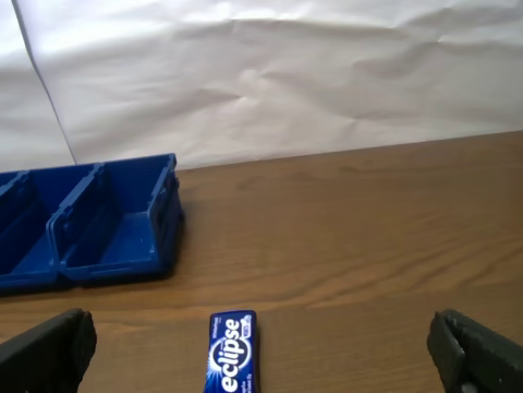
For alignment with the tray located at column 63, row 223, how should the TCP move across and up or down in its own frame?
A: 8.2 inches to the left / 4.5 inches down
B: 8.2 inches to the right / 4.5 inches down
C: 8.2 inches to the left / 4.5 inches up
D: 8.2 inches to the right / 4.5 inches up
A
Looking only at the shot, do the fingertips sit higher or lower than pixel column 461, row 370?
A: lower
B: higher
B
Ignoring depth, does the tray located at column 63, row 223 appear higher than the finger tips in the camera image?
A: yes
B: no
A
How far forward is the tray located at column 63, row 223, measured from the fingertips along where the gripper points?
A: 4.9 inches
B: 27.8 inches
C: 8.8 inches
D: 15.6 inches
C
